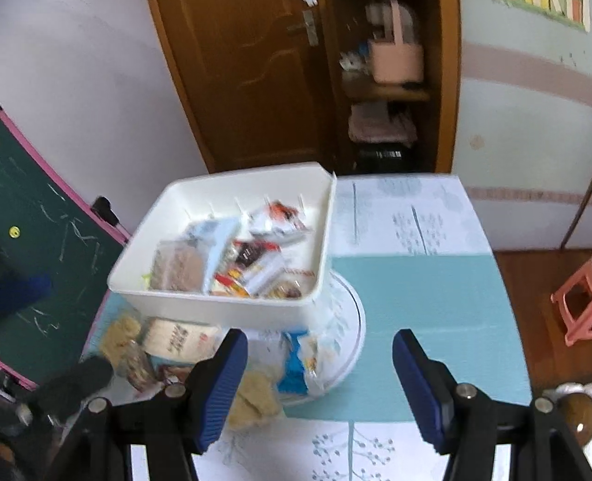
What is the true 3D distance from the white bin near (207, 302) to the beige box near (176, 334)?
Roughly 0.102 m
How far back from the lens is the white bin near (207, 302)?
Roughly 0.298 m
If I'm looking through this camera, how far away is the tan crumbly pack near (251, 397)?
Roughly 0.257 m
